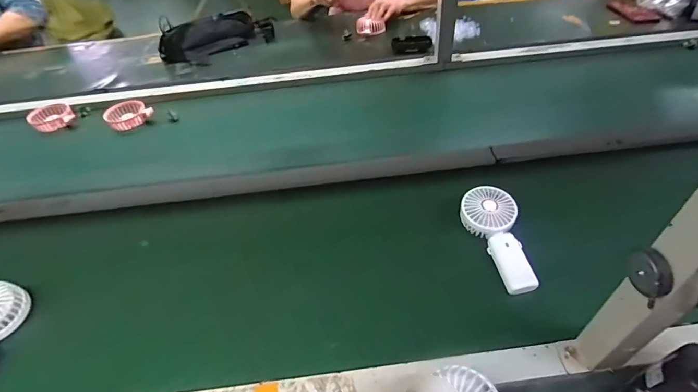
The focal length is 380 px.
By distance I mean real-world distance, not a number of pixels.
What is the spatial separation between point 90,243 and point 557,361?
0.750 m

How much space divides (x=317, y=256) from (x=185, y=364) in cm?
30.5

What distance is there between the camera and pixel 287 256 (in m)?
0.804

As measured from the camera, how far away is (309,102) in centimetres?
79.4

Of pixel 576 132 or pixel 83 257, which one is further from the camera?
pixel 576 132

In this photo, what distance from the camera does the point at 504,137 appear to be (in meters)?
1.302

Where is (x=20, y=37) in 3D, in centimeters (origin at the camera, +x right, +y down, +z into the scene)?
(-107.0, -52.0, 131.5)

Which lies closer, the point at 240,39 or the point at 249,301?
the point at 249,301

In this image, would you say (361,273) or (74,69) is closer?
(361,273)

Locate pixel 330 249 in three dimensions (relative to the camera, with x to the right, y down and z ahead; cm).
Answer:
(-3.6, 11.2, 79.7)

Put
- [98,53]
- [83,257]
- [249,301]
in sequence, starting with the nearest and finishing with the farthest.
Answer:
[83,257]
[249,301]
[98,53]

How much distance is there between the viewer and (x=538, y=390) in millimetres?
440

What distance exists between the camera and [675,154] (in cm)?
70.7

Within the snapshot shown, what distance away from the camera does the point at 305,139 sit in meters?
0.775

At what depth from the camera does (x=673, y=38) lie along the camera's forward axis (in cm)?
88.3

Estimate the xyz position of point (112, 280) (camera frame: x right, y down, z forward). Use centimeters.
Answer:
(-40.7, 14.7, 68.9)

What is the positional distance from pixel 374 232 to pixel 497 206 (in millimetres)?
260

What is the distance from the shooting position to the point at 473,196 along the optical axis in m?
0.616

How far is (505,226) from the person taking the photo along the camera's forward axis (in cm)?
58.4

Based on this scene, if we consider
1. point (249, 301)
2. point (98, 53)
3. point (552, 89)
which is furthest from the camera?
point (98, 53)

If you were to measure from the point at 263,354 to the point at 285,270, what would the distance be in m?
0.168

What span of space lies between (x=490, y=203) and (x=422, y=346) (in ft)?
1.038

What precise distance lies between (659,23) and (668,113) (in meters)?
0.233
